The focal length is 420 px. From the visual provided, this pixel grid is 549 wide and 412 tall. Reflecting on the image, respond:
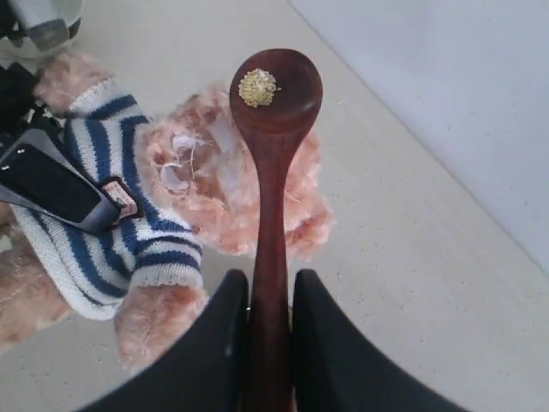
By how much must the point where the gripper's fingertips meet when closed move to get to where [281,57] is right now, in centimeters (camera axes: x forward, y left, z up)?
(2.6, -0.4, 7.7)

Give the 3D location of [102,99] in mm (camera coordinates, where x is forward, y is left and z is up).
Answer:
(286, 115, 59)

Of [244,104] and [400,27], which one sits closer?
[244,104]

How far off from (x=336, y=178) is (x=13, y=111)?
32.7 centimetres

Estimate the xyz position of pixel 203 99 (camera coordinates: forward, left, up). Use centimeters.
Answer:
(24.3, 4.0, 5.1)

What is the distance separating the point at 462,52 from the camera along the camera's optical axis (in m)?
0.425

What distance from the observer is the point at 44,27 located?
0.275 m

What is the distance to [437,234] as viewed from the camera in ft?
1.521

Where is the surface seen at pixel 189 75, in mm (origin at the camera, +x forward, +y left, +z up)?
(546, 108, 145)

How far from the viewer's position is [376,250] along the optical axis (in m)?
0.442

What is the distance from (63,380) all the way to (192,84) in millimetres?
351

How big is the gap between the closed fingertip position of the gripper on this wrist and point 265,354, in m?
0.028

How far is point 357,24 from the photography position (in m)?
0.536

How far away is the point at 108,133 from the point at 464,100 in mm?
359

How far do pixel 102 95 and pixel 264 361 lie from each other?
0.812 feet

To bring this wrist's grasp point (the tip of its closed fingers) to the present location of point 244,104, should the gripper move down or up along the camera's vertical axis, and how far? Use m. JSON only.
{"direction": "up", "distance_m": 0.060}

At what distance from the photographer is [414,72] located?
488 mm

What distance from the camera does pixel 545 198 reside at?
413 millimetres

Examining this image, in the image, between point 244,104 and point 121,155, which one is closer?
point 244,104

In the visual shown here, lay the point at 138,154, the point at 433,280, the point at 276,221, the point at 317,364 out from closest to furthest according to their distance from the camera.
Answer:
1. the point at 317,364
2. the point at 276,221
3. the point at 138,154
4. the point at 433,280

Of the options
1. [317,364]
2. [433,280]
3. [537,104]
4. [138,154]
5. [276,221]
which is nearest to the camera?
[317,364]

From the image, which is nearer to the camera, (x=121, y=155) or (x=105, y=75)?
(x=121, y=155)

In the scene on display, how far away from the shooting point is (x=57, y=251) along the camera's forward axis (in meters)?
0.237

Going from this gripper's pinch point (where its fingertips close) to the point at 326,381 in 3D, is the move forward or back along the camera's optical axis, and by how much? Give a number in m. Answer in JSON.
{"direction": "back", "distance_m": 0.052}

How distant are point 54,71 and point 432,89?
0.378 meters

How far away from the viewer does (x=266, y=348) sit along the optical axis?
93 millimetres

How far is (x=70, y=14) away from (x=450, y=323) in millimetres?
563
